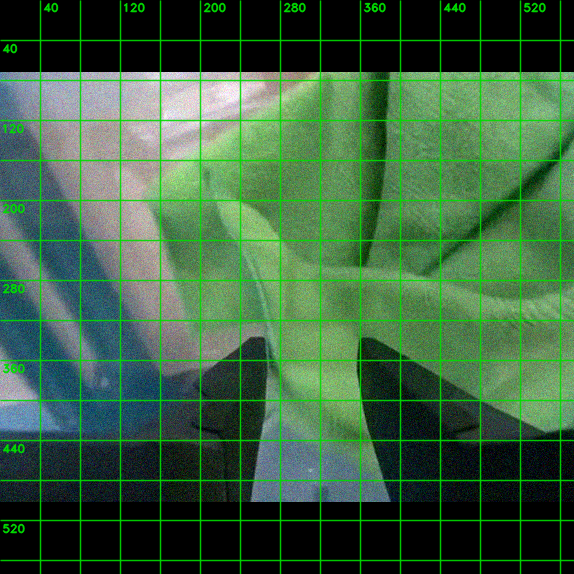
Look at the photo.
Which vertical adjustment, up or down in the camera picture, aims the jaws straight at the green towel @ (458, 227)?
That's a move up.
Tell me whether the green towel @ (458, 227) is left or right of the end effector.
Looks like right.
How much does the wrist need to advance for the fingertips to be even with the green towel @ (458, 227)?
That'd be 4.8 cm.
